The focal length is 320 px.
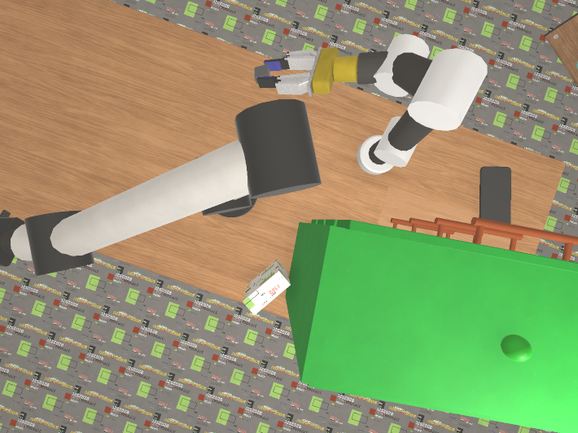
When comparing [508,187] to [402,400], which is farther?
[508,187]

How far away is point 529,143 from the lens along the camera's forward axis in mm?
1629

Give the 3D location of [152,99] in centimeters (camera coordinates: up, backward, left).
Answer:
(27.8, -75.6, 32.4)

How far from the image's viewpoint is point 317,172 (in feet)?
1.274

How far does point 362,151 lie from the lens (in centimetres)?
74.7

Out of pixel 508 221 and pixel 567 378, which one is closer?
pixel 567 378

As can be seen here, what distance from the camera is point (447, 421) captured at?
1.596m

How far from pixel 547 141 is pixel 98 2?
193.6 cm

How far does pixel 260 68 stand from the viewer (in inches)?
25.32

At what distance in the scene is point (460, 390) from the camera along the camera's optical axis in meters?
0.375

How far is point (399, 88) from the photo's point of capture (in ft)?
1.840

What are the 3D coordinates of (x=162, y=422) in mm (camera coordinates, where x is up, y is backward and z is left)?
(-975, -1519, 601)

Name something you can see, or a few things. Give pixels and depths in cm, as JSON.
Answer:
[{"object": "ball", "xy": [516, 347], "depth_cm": 35.4}, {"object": "box", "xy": [266, 287], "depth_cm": 59.7}, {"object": "phone", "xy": [495, 194], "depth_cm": 79.1}]

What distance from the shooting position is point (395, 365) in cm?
37.2

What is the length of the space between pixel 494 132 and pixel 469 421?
4.606ft

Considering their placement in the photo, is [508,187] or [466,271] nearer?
[466,271]

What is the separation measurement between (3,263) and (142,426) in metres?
1.315

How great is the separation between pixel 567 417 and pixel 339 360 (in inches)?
10.51
